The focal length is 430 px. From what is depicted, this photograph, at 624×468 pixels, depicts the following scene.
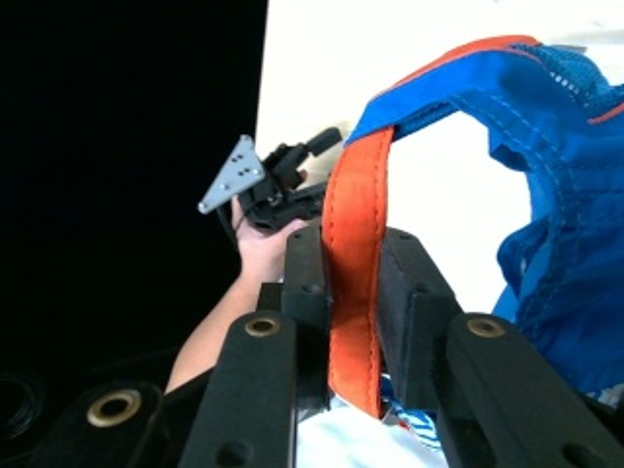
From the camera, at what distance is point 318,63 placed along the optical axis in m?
0.539

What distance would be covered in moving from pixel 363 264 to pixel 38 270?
1220 millimetres

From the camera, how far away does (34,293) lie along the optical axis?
1097 mm

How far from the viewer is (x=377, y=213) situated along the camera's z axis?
0.100m

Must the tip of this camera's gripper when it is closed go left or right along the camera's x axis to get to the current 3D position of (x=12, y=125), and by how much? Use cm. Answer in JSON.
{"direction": "left", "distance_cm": 69.2}

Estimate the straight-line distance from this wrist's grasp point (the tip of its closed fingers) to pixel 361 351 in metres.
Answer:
0.026

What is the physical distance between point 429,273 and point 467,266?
34.3 cm

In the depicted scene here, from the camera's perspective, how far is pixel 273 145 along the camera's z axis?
2.063 ft

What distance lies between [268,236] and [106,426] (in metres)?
0.419

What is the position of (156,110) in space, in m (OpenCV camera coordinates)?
(-0.419, -0.335, 1.142)

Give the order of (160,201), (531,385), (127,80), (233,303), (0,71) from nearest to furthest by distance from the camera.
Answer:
(531,385) < (233,303) < (0,71) < (127,80) < (160,201)

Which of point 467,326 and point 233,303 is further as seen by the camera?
point 233,303

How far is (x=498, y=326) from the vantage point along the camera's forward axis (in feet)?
0.234

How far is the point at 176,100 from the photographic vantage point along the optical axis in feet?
3.826

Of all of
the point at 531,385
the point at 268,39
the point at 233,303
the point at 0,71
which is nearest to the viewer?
the point at 531,385

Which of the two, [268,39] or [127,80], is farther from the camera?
[127,80]

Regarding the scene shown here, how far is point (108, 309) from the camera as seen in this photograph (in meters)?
1.240

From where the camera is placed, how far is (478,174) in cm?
38.8

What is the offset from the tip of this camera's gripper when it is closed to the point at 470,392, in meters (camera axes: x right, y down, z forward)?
(0.015, 0.017, -0.050)

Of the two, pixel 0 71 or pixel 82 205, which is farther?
pixel 82 205

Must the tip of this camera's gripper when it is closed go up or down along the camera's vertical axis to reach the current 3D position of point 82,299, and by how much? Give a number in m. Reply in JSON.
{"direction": "down", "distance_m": 0.177}

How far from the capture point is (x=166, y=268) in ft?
4.298

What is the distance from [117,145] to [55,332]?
1.799 feet

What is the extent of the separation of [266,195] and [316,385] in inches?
14.82

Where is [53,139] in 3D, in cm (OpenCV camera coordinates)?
(-62.5, -22.9, 101.7)

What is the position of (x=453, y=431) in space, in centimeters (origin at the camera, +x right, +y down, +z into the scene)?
(2.3, 3.3, 7.0)

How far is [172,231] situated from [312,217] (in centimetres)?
93.3
